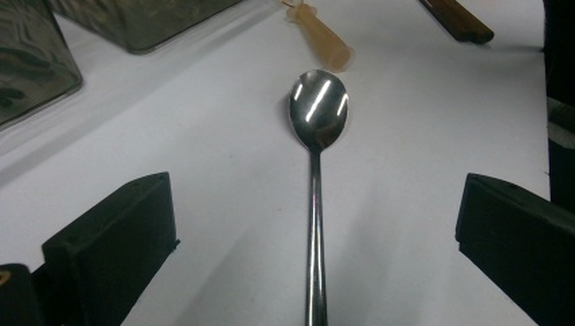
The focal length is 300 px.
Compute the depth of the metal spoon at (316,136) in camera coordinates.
16.8 centimeters.
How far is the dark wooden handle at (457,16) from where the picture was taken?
28.4 centimeters.
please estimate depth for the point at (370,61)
23.4 centimeters.
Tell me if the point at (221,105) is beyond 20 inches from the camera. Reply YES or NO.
NO.
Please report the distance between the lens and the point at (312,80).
17.9 centimeters.
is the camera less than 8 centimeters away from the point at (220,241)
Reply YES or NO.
NO.
